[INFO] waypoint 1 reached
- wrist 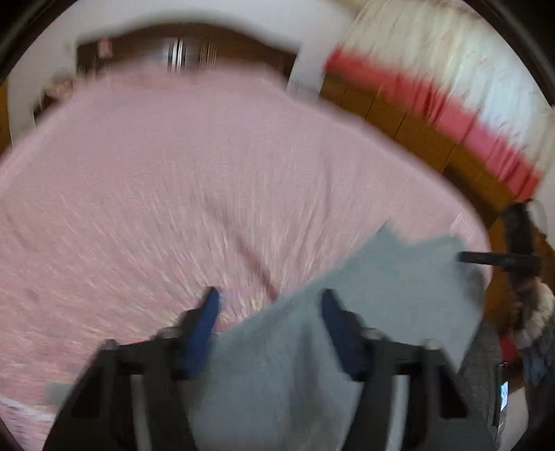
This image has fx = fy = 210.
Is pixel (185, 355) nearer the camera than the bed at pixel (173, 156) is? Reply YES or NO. YES
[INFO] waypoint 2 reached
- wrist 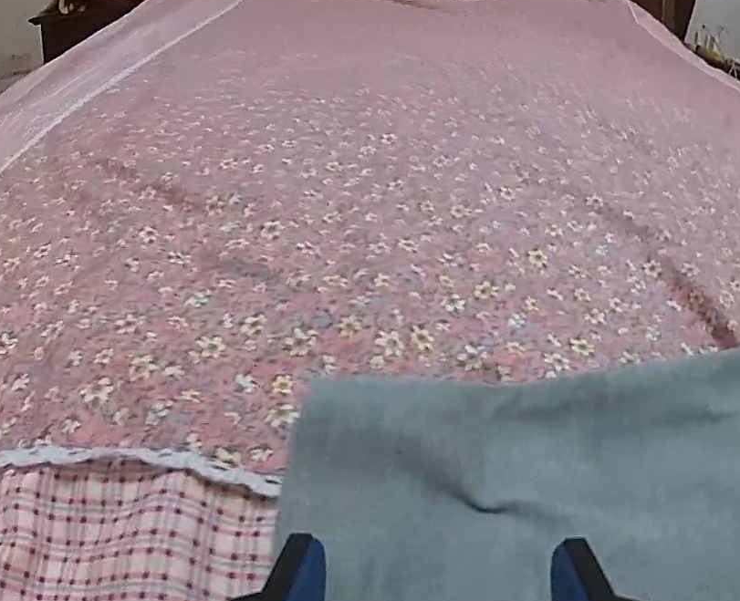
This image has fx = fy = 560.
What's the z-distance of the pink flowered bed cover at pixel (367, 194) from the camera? From where the picture was taken, the pink flowered bed cover at pixel (367, 194) is about 371 millimeters away.
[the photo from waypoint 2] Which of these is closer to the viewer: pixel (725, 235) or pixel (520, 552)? In the depth comparison of pixel (725, 235) and pixel (520, 552), the closer one is pixel (520, 552).
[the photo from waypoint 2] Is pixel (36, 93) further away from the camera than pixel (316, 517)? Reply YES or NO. YES
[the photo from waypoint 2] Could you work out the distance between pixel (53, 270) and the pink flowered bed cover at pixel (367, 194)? Pixel (53, 270) and the pink flowered bed cover at pixel (367, 194) sit about 207 millimeters from each other.
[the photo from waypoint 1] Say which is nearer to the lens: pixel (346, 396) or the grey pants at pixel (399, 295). For pixel (346, 396) versus the grey pants at pixel (399, 295), closer to the camera is pixel (346, 396).
